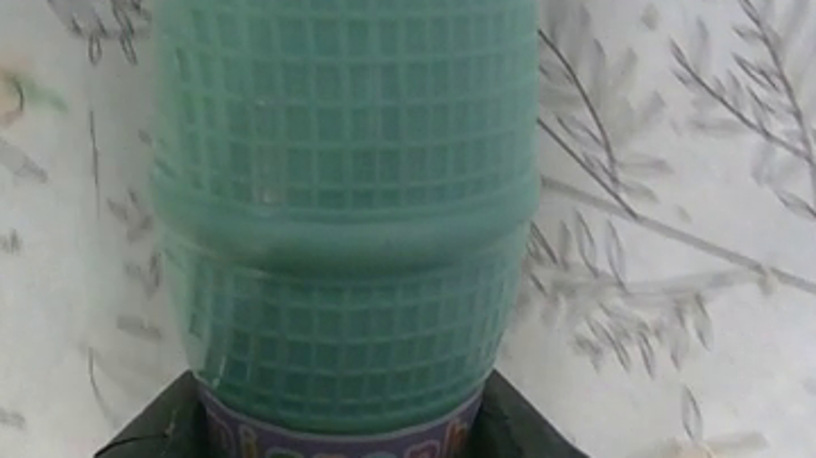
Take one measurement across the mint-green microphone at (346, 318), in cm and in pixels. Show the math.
Actual span ~ 3.9 cm
Edges: (180, 318), (506, 318)
Span in the image = 506 - 180 = 326 px
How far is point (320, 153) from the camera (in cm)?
9.8
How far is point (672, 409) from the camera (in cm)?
16.9
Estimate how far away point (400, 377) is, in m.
0.110
